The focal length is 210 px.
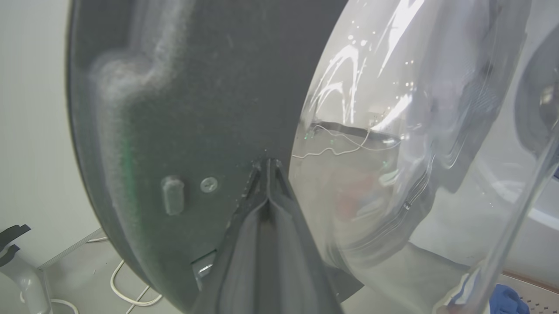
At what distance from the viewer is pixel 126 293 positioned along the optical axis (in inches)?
22.52

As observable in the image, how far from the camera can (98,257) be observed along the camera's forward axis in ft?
2.21

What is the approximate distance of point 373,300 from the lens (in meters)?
0.52

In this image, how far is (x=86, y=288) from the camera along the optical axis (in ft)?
1.91

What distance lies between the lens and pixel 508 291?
0.33m

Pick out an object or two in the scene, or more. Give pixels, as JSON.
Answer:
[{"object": "washing machine door", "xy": [174, 109]}]
